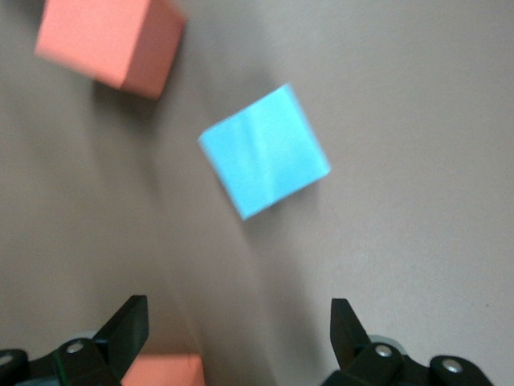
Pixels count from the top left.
Input: Which way should the end effector shift to line up with the light-blue block, left or right?
A: left
B: right
Output: B: right
Input: How far is the light-blue block displaced vertically from the end effector's aim, in the end effector frame?
A: 3.4 inches up
B: 3.4 inches down
Output: A: 3.4 inches up
Input: Say the depth of the light-blue block.
A: 4.6 inches
B: 7.4 inches
Output: B: 7.4 inches
